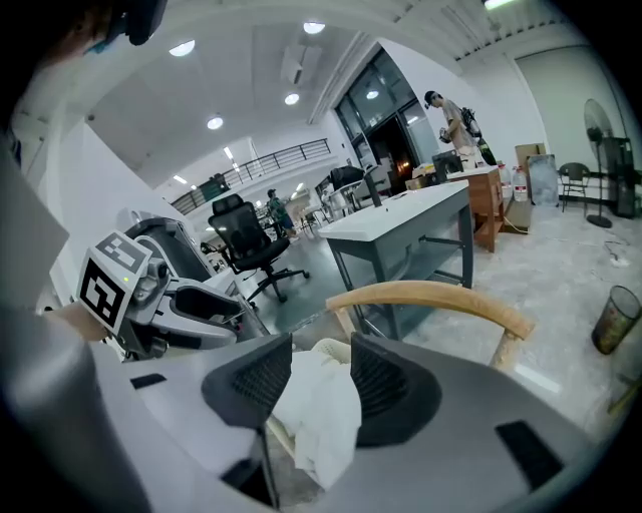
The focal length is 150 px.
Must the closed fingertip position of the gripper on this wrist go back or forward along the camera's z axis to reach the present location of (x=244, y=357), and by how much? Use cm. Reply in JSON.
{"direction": "back", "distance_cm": 4.9}

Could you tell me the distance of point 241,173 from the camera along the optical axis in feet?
16.18

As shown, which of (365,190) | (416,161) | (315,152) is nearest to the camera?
(365,190)

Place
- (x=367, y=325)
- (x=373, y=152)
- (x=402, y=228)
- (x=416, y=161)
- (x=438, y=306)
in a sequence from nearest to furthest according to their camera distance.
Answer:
(x=438, y=306) < (x=402, y=228) < (x=367, y=325) < (x=416, y=161) < (x=373, y=152)

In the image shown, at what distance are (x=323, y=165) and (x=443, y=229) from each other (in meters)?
5.86

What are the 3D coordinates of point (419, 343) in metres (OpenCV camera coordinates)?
(0.583, 0.487, 0.728)

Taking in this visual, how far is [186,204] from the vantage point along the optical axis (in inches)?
172.60

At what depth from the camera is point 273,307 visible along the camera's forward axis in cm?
124.2

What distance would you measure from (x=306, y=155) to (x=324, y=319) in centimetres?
665.8

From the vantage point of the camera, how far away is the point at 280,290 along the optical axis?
59.48 inches

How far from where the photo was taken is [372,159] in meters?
4.74

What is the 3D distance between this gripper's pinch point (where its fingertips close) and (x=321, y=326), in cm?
85.5

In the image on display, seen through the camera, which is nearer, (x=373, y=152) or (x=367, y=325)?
(x=367, y=325)

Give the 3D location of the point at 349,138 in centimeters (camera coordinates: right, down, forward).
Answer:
(117.3, -486.1, 503.8)

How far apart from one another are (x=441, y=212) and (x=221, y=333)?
0.71 metres

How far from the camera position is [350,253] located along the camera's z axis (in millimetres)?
582

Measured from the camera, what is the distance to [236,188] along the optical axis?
4931 mm

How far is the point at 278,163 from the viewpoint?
5.24 meters

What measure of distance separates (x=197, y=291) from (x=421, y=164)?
195.06 inches

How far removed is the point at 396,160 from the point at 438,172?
2.28 metres

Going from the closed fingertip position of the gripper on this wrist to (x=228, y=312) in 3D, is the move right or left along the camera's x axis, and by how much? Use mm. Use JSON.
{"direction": "left", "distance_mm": 134}

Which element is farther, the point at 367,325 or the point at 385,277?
the point at 367,325

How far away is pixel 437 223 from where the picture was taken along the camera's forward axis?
1.566 ft

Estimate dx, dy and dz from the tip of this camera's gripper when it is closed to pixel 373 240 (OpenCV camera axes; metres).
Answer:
(0.151, -0.105, 0.287)

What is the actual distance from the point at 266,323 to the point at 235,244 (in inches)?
34.08

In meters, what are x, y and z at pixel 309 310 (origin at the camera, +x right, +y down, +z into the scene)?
(-0.076, 0.355, 1.043)
